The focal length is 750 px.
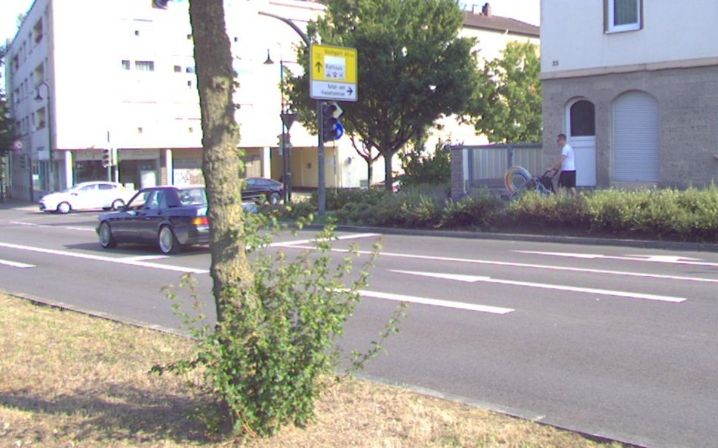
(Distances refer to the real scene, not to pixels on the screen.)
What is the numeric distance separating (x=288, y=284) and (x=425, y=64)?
51.7 ft

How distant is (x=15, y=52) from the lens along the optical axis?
218ft

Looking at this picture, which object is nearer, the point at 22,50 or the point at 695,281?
the point at 695,281

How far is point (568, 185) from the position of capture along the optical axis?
17.7m

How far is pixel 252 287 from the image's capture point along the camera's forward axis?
35.4 feet

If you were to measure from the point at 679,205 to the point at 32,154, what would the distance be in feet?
169

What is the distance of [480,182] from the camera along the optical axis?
2208 cm

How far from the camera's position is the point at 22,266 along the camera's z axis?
14.4 metres

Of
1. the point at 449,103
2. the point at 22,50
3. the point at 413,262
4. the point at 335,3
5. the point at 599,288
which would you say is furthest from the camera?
the point at 22,50

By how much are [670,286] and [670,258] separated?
3.16 meters

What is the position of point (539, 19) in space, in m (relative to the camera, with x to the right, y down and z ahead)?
(4.79, -5.27, 19.30)

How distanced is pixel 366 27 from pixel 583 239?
41.8 feet

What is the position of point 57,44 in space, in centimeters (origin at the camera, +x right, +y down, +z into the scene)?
(-1645, -972, 4304)

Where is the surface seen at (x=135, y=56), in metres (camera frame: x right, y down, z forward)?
(-12.84, -9.55, 44.91)

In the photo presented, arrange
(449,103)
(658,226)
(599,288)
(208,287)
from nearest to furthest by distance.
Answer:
(599,288)
(208,287)
(658,226)
(449,103)

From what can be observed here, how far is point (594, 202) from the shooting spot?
15.5 metres

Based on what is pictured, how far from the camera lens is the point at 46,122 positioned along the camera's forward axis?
4870cm

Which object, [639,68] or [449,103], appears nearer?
[639,68]

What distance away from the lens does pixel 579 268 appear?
38.5 ft

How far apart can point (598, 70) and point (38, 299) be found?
13.6 meters

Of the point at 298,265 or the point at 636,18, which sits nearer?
the point at 298,265

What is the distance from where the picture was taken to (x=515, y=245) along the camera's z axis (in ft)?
52.3

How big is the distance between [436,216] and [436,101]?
8.95 m
